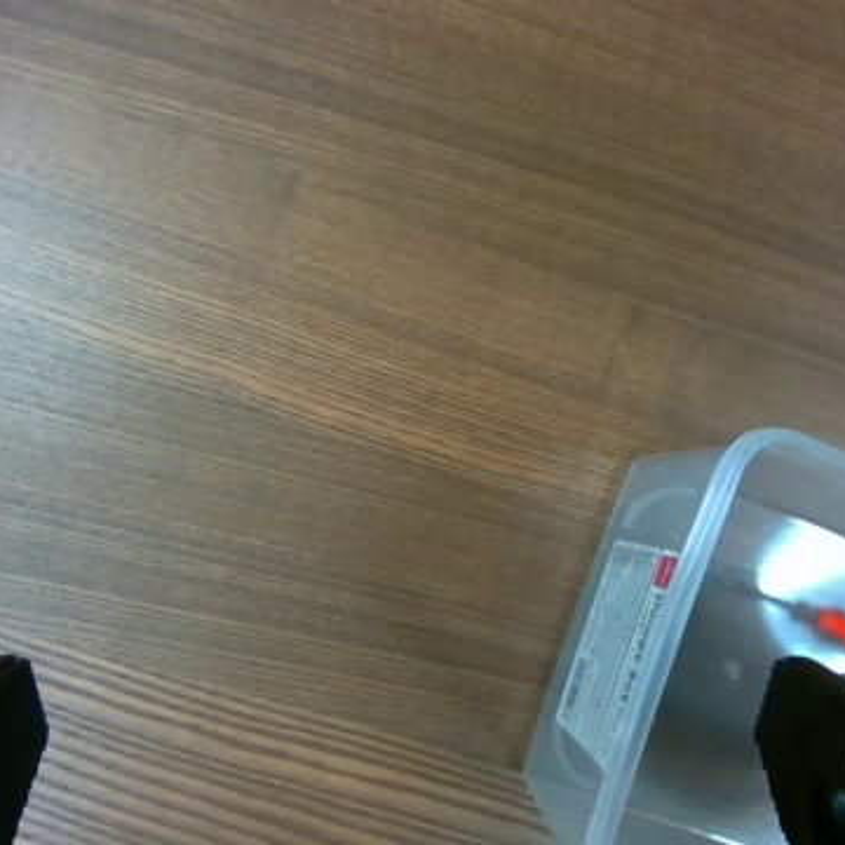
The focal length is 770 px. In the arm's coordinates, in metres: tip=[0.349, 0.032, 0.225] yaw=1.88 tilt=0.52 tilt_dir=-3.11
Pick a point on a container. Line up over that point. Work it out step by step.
Container: pixel (778, 517)
Where the gripper would land: (318, 524)
Error right in the picture ~ 0.219 m
Error up in the picture ~ 0.001 m
Picture right, in the arm's axes = (cos(yaw), sin(yaw)) = (cos(1.88), sin(1.88)) = (-0.304, 0.953)
Picture up, in the arm's axes = (-sin(yaw), cos(yaw)) = (-0.953, -0.304)
Move = error right * picture right + error up * picture up = 0.219 * (-0.304, 0.953) + 0.001 * (-0.953, -0.304) = (-0.068, 0.208) m
Goal = tip + move = (0.349, 0.032) + (-0.068, 0.208) = (0.281, 0.240) m
Distance to move = sqrt((-0.068)**2 + 0.208**2) = 0.219 m
Lined up before moving (within 0.02 m)? 0.219 >= 0.02, so no
